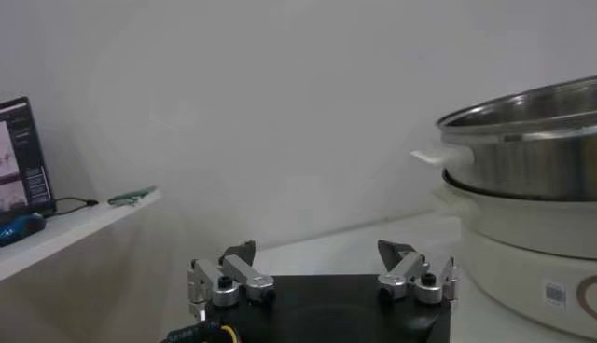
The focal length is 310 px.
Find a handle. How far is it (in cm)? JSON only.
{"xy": [444, 155], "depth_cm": 33.3}
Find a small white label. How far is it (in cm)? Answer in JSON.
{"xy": [552, 290], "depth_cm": 28.9}
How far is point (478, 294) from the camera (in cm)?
38.3
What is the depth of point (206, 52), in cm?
66.2
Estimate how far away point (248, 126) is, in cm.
68.4
